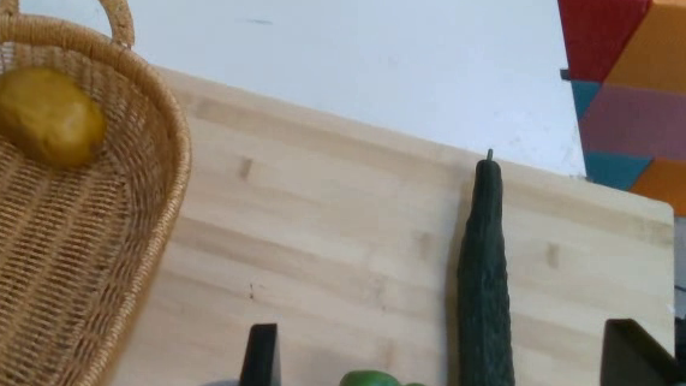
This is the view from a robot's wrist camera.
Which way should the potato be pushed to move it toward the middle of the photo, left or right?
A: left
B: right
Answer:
B
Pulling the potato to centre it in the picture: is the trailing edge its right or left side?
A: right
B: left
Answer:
B
